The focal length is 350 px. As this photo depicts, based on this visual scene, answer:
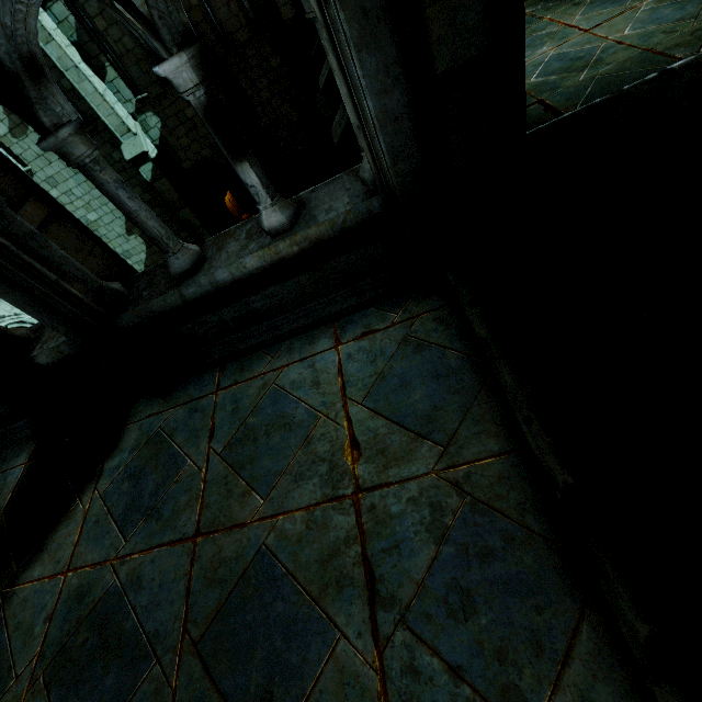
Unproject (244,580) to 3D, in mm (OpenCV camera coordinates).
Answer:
(-733, 1574, 2404)

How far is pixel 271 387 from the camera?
334 centimetres

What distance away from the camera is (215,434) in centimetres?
328

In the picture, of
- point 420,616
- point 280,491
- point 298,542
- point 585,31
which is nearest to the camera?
point 420,616

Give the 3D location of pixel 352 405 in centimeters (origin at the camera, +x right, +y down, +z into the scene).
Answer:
(1, 44, 287)

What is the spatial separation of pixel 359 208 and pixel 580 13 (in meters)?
3.92

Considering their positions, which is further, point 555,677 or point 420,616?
point 420,616

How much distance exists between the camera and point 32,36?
199 cm

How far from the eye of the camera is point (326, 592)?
2.17m

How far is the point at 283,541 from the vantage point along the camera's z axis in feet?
8.05

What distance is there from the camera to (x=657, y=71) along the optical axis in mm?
2857

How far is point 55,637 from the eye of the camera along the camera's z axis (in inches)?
107

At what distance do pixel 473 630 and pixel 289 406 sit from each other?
79.1 inches

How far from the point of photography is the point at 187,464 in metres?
3.21

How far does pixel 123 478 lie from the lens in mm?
3420

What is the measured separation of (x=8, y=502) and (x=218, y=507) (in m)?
2.99

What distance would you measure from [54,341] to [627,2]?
6887 millimetres

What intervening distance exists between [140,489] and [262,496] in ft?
4.51

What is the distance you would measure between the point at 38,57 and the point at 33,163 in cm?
1447

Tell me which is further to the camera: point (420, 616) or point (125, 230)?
point (125, 230)

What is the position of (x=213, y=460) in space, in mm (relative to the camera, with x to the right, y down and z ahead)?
(-1222, 969, 3115)

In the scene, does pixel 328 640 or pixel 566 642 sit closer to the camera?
pixel 566 642

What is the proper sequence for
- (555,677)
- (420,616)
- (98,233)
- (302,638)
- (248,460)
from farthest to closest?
(98,233) → (248,460) → (302,638) → (420,616) → (555,677)
